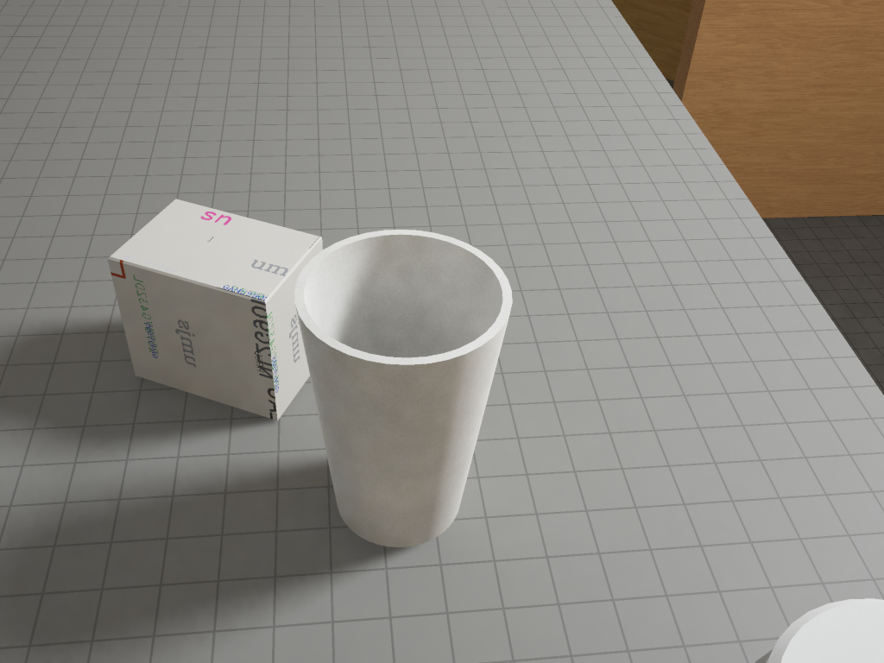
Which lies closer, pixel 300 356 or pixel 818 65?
pixel 300 356

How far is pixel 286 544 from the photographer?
0.331 meters

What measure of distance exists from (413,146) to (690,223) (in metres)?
0.175

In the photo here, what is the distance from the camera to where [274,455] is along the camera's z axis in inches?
14.29

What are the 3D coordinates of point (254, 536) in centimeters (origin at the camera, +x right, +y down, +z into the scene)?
(-6.9, 7.6, 33.3)

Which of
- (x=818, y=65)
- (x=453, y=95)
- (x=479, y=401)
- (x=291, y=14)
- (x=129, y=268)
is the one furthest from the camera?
(x=818, y=65)

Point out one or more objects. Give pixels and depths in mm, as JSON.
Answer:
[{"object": "box", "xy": [215, 306], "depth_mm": 346}]

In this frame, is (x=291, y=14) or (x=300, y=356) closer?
(x=300, y=356)

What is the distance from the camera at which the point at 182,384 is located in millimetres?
384

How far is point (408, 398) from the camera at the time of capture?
10.61 inches

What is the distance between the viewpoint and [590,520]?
0.346m

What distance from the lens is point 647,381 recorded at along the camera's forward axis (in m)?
0.407

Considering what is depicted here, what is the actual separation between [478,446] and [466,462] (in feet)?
0.186

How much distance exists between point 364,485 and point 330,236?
205 mm

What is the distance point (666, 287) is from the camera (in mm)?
461

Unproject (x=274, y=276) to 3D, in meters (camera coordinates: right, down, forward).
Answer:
(-0.065, -0.021, 0.347)

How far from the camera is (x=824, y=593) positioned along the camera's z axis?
0.326 m

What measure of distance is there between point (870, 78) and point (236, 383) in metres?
1.739
